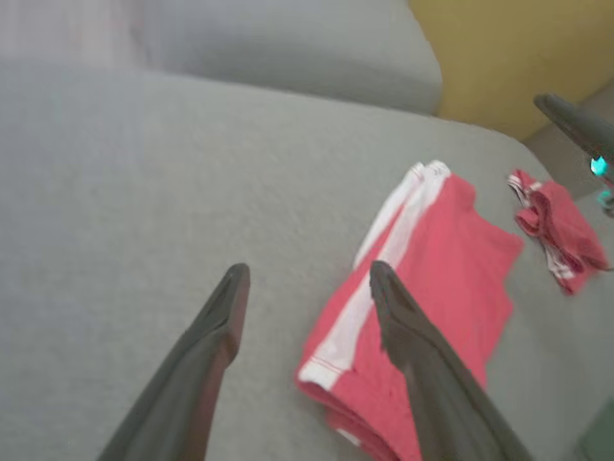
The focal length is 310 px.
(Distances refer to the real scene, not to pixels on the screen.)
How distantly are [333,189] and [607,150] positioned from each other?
240mm

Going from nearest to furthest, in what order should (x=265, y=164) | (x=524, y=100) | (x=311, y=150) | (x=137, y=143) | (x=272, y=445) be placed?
(x=272, y=445), (x=137, y=143), (x=265, y=164), (x=311, y=150), (x=524, y=100)

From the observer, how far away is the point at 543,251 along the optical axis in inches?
17.41

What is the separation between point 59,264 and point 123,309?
0.161 feet

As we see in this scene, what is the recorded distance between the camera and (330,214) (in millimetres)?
299

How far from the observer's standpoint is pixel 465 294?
0.298 meters

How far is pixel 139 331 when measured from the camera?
0.625 ft

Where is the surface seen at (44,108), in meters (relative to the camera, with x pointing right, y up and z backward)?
(-0.209, 0.097, -0.245)

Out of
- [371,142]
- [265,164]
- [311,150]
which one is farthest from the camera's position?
[371,142]

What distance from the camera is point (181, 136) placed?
0.282 metres

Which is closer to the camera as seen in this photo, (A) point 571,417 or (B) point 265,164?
(B) point 265,164

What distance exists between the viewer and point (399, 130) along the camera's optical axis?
43.5 cm

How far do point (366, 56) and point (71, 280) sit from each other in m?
0.578

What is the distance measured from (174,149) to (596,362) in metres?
0.584

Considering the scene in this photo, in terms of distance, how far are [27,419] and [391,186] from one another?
1.157 ft

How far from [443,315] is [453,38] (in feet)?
2.437

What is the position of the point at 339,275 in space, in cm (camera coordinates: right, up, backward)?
(2.8, -3.9, -26.9)

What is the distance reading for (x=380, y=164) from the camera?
0.372 m

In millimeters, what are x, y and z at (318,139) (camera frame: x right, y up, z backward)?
(13, 101, -353)

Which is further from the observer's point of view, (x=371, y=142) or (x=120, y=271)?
(x=371, y=142)

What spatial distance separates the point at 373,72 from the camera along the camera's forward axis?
1.928 feet

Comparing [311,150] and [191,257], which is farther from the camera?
[311,150]

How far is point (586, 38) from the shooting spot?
56.6 cm
